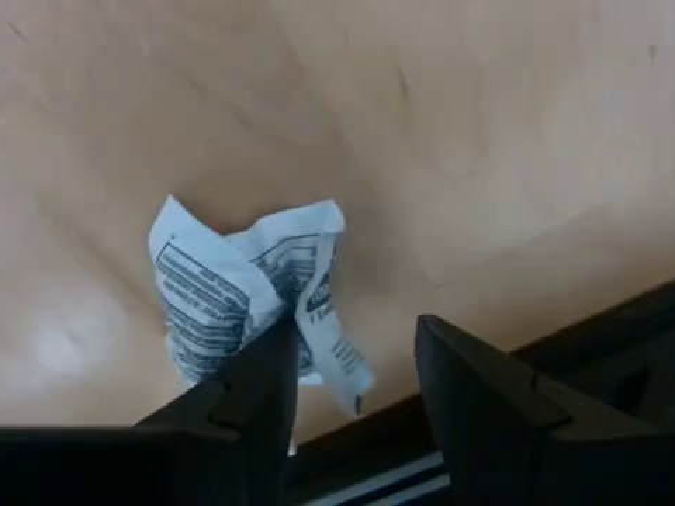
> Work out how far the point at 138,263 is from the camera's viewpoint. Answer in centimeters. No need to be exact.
10 cm
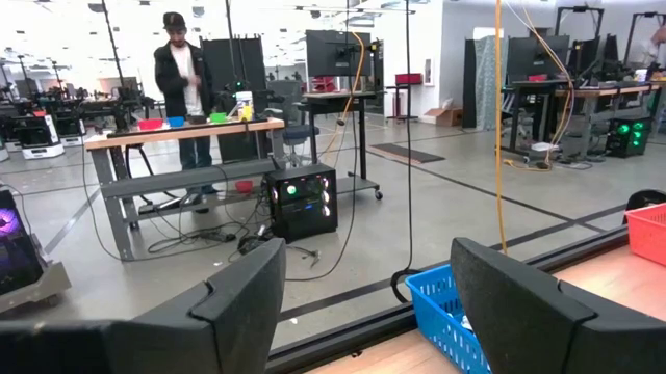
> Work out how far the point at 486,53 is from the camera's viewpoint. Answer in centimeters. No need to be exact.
393 cm
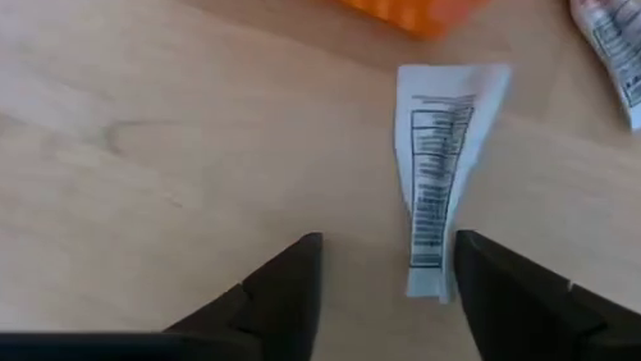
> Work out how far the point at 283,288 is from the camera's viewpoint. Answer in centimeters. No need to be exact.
7 cm
